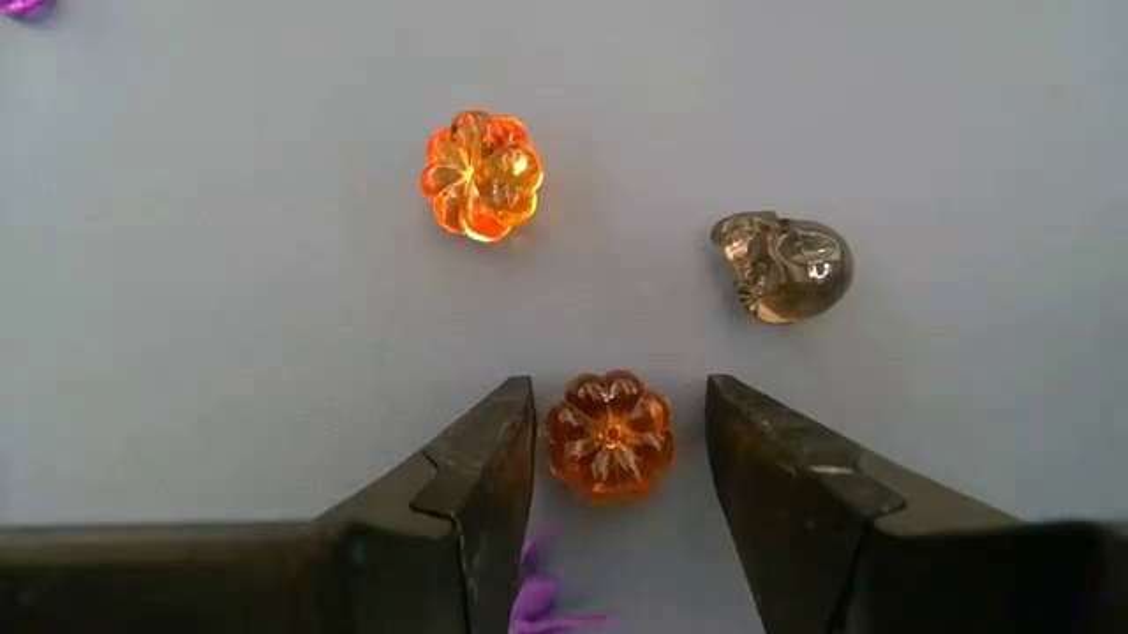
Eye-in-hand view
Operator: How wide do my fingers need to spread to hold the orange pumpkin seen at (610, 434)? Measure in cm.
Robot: 2 centimetres
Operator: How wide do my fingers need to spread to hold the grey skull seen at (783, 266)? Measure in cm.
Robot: 2 centimetres
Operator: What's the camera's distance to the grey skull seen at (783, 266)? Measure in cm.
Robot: 10 centimetres
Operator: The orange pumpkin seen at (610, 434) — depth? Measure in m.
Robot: 0.10 metres
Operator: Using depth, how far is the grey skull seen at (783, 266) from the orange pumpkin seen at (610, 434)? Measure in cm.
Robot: 4 centimetres
